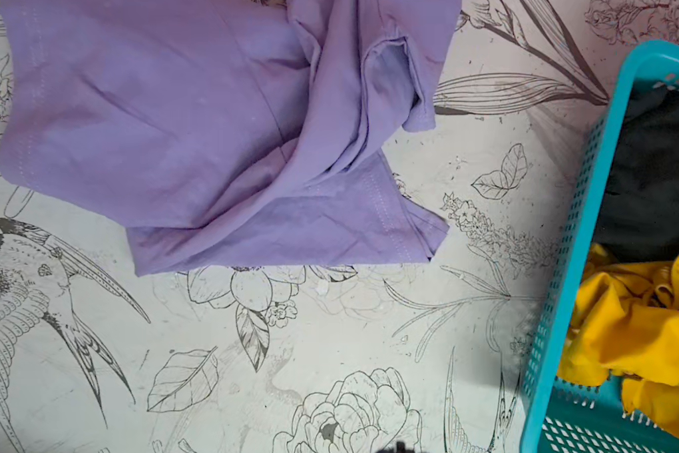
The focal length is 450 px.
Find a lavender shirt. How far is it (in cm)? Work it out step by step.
Location: (206, 112)
Opposite edges: (13, 63), (448, 43)
Span in the image = √((448 − 13)² + (63 − 43)²) = 435 px
Real span ≈ 29.9 cm
Depth = focal length × real span / span in the image = 450 × 29.9 / 435 = 30.9 cm
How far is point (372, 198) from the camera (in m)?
0.374
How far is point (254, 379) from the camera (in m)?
0.351
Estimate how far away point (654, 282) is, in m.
0.390
